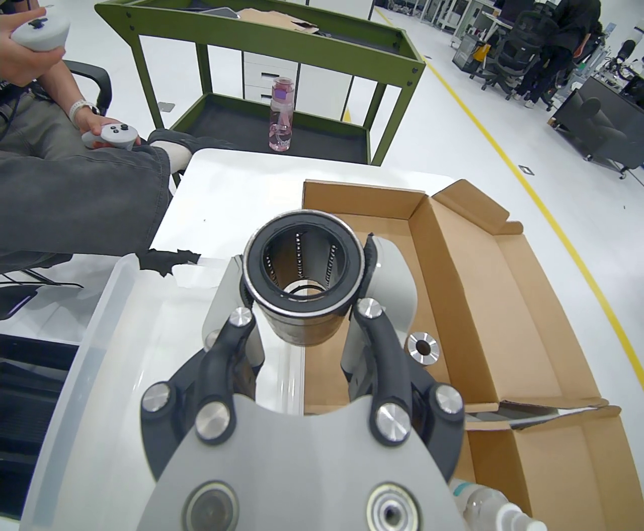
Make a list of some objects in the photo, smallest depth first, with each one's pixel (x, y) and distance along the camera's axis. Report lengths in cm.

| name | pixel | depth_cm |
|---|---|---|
| clear plastic bin | [92, 472] | 21.5 |
| silver metal ring | [423, 348] | 28.6 |
| brown cardboard box | [502, 331] | 31.4 |
| green utility cart | [385, 55] | 49.0 |
| brown cardboard box | [276, 19] | 62.2 |
| pink water bottle | [282, 104] | 72.4 |
| white drawer cabinet | [323, 92] | 169.4 |
| black office chair | [517, 51] | 271.5 |

